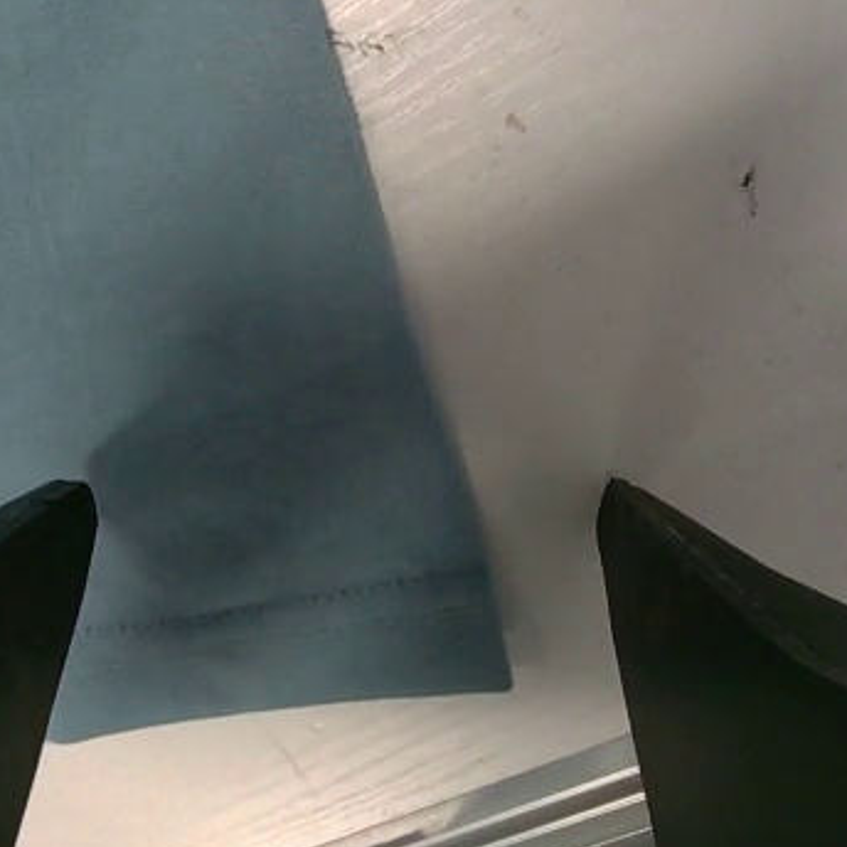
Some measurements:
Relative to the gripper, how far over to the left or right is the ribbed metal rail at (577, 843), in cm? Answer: 4.5 to the right
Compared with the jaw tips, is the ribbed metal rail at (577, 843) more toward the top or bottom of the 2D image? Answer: bottom
